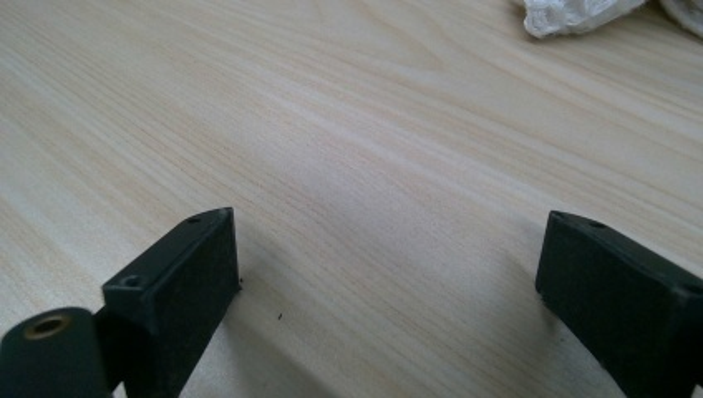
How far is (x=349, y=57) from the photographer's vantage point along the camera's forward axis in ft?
0.48

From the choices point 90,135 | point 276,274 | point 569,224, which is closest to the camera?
point 569,224

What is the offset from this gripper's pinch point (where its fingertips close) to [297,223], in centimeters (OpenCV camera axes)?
(-2.5, 0.1, -0.3)

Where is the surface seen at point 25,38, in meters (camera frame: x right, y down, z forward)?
(-0.135, -0.067, 0.150)

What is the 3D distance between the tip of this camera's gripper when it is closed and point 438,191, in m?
0.02

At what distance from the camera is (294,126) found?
0.13 m

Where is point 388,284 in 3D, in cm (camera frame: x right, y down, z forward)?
(1.1, 2.4, 10.1)

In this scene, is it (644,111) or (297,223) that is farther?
(644,111)

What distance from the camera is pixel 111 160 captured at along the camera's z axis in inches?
4.74

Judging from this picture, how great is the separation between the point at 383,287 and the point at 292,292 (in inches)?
0.99

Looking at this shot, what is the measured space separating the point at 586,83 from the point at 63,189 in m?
0.19

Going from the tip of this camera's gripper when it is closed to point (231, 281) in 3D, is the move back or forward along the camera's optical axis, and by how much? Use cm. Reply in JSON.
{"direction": "back", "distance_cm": 3.2}

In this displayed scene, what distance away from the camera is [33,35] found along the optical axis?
15.1 cm

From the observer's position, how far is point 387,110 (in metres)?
0.13

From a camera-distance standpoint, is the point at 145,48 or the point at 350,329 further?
the point at 145,48

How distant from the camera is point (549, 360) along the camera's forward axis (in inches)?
3.58

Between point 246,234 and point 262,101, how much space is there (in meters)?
0.05

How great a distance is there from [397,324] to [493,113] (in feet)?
0.27

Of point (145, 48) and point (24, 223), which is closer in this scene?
point (24, 223)

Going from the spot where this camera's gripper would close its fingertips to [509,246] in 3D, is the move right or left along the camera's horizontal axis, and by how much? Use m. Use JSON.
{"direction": "right", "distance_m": 0.038}

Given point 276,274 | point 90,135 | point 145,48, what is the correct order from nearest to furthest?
1. point 276,274
2. point 90,135
3. point 145,48

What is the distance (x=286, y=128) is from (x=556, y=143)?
0.310 feet

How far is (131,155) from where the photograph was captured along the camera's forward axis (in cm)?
12.1

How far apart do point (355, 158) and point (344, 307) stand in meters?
0.05

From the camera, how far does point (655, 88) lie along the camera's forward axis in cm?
13.7

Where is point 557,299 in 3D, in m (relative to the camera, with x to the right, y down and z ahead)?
(0.048, 0.023, 0.083)

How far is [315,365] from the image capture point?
90 mm
